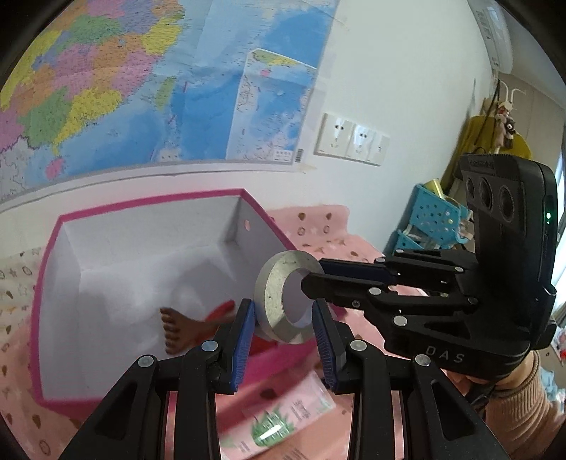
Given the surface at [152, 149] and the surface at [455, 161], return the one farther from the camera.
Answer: surface at [455, 161]
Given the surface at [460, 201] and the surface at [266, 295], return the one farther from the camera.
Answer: surface at [460, 201]
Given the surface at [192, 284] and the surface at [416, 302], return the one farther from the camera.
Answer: surface at [192, 284]
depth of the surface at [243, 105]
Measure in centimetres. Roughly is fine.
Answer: 27
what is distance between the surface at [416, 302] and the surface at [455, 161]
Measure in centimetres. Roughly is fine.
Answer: 120
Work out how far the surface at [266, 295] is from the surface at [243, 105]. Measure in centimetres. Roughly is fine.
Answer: 28
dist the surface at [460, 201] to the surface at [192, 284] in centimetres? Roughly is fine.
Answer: 123
